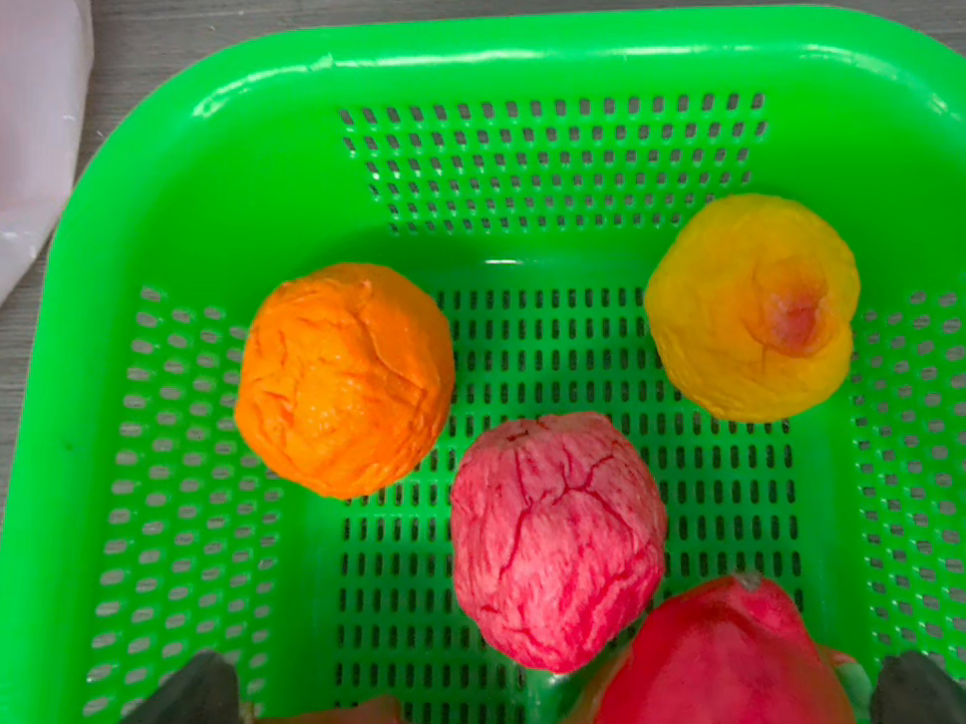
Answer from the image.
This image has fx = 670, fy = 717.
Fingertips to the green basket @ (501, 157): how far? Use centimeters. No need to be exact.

I'd put it at 16 cm.

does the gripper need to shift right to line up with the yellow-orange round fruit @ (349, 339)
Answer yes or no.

No

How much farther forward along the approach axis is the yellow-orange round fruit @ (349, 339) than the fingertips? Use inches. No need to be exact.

Roughly 4 in.

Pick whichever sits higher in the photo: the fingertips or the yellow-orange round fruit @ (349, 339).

The yellow-orange round fruit @ (349, 339) is higher in the photo.

